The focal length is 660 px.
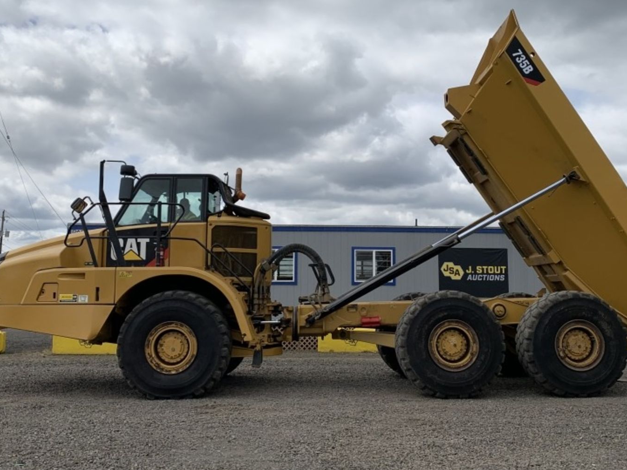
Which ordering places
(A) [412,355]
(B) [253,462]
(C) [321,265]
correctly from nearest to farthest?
(B) [253,462] → (A) [412,355] → (C) [321,265]

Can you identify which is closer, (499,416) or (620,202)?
(499,416)

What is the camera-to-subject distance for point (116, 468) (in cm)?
464

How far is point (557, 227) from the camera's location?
8.29 m

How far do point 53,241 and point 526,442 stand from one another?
6.13 metres

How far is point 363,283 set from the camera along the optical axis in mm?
8803

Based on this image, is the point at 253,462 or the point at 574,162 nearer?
the point at 253,462

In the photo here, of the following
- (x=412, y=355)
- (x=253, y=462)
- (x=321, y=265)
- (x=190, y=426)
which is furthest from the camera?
(x=321, y=265)

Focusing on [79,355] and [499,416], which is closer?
[499,416]

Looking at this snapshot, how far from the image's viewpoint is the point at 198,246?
8.31m

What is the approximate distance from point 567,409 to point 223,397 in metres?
3.88

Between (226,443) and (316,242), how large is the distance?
14.6 m

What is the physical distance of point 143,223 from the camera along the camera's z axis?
832cm

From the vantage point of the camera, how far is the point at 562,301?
777 centimetres

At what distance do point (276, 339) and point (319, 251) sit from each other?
11.2m

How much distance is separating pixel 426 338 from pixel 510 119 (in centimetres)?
288

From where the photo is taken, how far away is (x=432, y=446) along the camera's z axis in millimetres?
5192

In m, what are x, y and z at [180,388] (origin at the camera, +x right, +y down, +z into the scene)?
(-1.53, 1.77, 7.76)

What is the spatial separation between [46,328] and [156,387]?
4.79 feet

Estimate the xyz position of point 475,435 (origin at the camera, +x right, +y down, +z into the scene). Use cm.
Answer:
(137, 169, 562)

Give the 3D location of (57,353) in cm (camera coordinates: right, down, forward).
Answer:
(-546, 252, 1446)

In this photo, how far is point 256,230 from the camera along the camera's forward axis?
8.79 meters

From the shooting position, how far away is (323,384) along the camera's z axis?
30.3ft
